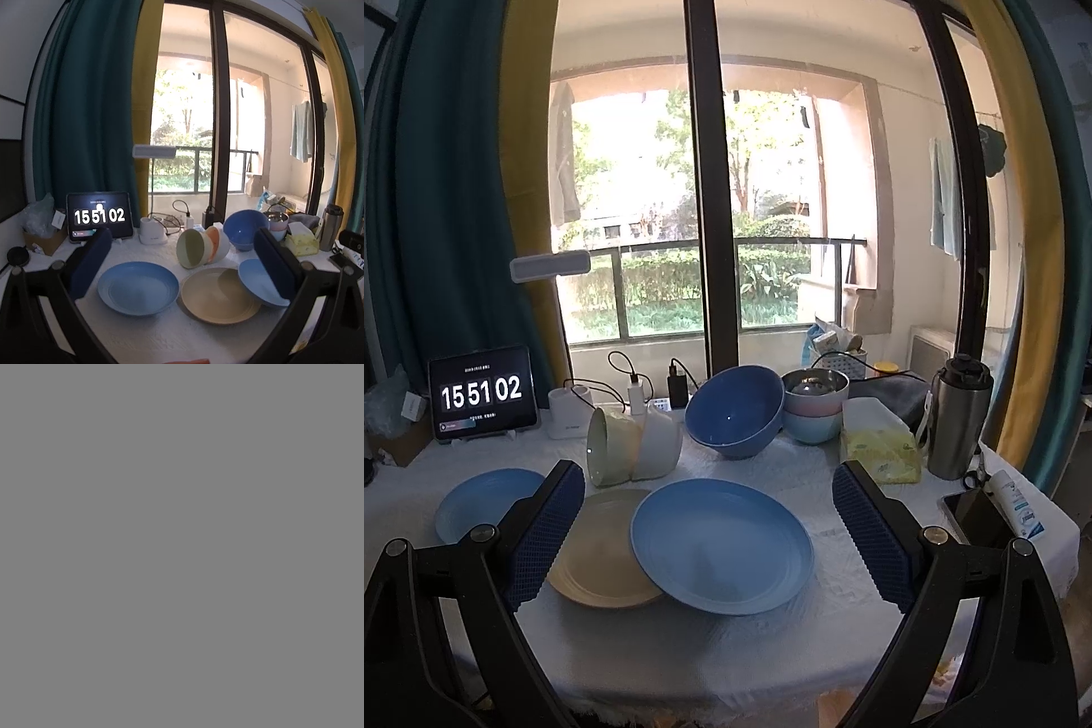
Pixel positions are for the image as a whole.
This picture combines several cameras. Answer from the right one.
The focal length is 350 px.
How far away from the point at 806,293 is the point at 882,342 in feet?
2.221

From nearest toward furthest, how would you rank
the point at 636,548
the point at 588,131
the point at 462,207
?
the point at 636,548
the point at 462,207
the point at 588,131

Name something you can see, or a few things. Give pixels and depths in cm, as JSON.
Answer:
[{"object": "beige plate", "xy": [600, 552], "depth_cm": 34.0}, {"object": "bench", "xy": [712, 661], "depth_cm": 21.6}, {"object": "blue plate", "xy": [720, 546], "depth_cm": 33.7}]

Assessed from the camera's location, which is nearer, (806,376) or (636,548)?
(636,548)

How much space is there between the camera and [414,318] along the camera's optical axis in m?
0.537

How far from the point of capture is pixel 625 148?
108.3 cm

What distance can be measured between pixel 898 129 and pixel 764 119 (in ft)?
3.240

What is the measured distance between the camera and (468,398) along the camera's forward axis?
0.559m

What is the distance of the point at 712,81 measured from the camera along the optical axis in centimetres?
60.1

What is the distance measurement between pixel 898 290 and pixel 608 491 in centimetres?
239.2

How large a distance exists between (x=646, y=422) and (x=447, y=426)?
470 millimetres

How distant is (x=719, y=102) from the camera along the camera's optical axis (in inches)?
24.50

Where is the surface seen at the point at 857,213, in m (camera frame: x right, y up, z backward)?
(0.909, 1.035, -2.107)

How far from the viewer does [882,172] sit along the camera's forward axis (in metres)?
1.940

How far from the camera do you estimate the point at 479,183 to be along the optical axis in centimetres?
46.5

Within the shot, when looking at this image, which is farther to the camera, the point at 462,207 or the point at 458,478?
the point at 462,207

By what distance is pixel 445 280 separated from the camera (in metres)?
0.526

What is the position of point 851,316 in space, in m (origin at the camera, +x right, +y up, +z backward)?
(0.878, 0.338, -2.321)
